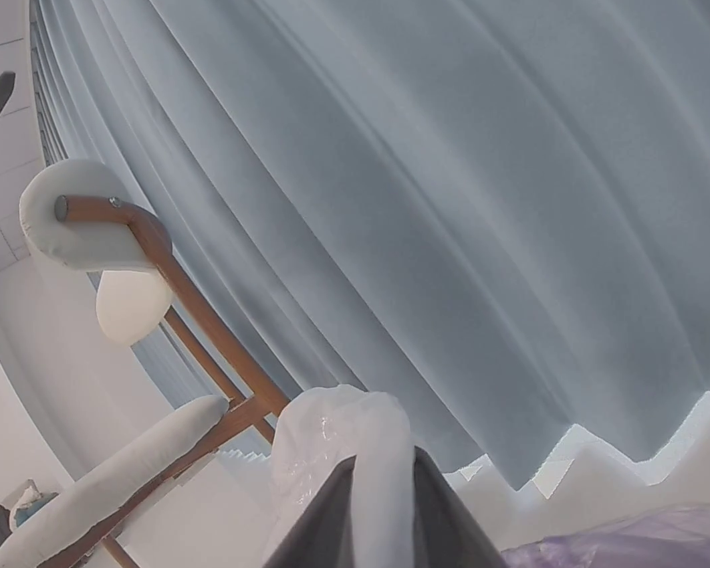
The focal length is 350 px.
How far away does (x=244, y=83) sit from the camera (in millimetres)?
462

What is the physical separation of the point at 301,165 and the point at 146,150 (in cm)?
59.3

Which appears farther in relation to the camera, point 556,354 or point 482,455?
point 482,455

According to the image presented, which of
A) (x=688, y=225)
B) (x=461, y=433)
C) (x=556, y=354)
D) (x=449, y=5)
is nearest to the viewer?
(x=688, y=225)

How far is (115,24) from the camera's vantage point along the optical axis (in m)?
0.62

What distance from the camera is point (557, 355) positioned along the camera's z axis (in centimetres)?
39.7

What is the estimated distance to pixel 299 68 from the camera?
476 mm

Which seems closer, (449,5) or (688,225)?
(688,225)

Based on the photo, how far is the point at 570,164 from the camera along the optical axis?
312 mm

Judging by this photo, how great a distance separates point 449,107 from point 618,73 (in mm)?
161

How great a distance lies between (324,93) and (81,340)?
336.3cm

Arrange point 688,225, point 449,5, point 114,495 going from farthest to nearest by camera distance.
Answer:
point 449,5, point 114,495, point 688,225

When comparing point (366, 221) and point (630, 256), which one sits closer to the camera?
point (630, 256)

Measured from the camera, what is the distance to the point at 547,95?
0.30 meters

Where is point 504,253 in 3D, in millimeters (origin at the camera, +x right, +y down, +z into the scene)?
(175, -36, 383)

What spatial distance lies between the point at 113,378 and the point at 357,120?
3.21 meters

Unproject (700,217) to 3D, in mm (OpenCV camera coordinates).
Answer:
(304, -60, 215)

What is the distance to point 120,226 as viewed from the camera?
0.38 m

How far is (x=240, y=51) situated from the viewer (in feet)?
1.53

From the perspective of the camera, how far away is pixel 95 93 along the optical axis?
2.839 ft

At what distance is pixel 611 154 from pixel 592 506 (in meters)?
0.45

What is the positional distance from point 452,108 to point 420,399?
1.508 feet

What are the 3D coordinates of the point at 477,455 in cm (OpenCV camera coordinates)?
(22.5, 32.3, 58.1)
